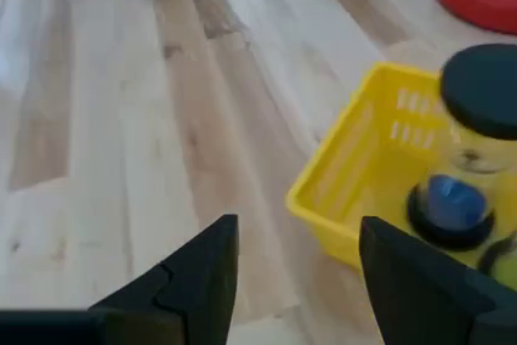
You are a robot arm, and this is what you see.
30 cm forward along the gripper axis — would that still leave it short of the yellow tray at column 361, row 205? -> Nope
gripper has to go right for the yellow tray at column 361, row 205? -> Yep
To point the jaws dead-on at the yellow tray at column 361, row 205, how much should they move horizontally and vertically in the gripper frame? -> 4.8 cm right, 5.0 cm down
